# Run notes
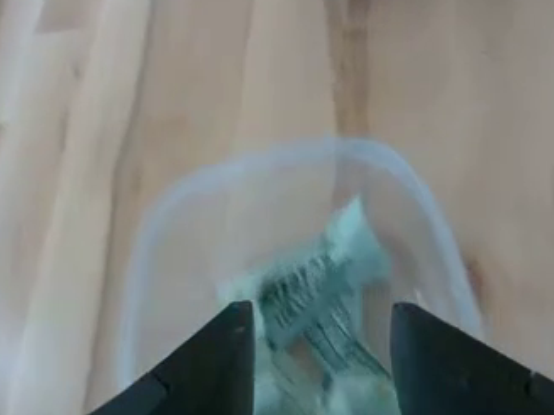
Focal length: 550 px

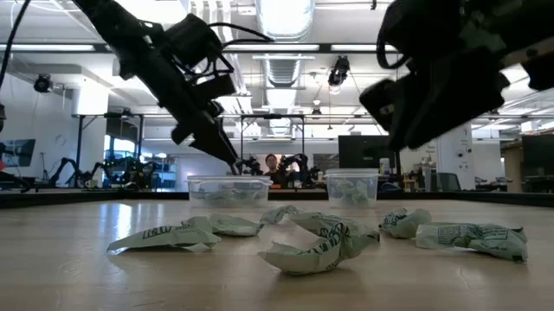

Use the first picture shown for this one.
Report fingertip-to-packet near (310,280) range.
about 6.6 centimetres
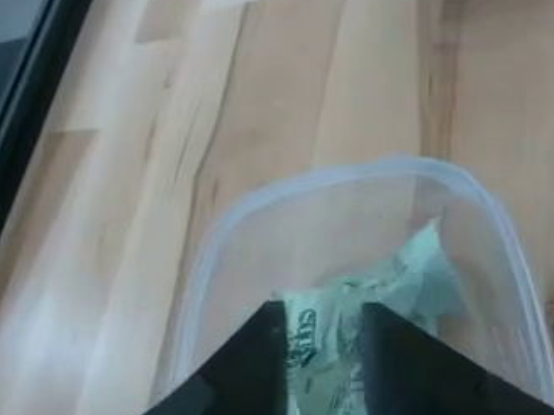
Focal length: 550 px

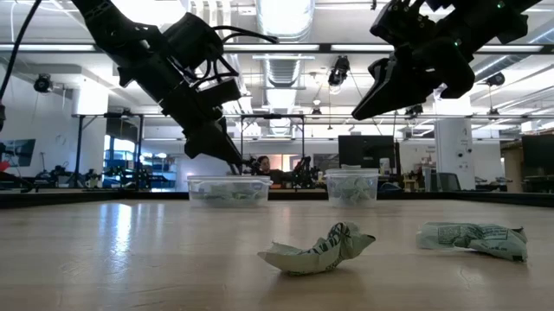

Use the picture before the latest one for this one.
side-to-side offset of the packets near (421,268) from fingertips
right by 3.1 centimetres
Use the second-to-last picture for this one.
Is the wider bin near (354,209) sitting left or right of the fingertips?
right
